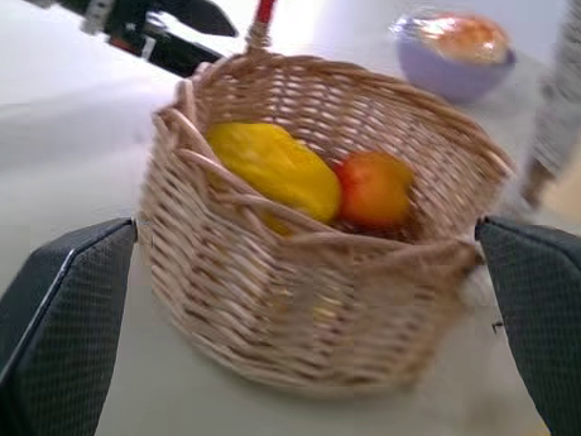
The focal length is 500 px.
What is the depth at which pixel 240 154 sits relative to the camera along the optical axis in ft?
0.970

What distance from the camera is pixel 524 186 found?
0.187 meters

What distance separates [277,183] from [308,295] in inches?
4.09

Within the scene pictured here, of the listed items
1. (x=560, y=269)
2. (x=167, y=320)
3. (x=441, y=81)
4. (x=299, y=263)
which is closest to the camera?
(x=560, y=269)

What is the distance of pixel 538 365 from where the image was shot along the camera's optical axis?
83mm

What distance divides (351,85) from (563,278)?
279mm

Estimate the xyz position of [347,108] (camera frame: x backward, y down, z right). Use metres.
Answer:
(-0.350, -0.077, 0.040)

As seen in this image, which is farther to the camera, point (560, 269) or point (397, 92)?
point (397, 92)

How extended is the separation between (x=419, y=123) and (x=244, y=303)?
186 mm

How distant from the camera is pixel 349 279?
0.198 meters

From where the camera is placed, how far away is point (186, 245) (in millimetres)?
229

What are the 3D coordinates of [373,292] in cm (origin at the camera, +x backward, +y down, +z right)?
(-20.2, 3.0, 3.3)

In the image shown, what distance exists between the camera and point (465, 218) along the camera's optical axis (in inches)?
11.99

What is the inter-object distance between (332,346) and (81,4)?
0.267 meters

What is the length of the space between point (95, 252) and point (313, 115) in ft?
0.952

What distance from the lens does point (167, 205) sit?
0.231m

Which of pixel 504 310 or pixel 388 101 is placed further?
pixel 388 101

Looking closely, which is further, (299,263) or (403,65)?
(403,65)

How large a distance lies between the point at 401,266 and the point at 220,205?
0.247 ft

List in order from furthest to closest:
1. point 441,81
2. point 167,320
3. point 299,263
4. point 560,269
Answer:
point 441,81, point 167,320, point 299,263, point 560,269

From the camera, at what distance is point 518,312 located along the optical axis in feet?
0.296

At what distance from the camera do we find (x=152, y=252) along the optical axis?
26.3 centimetres

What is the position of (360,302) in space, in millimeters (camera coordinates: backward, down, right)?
(-206, 34, 28)
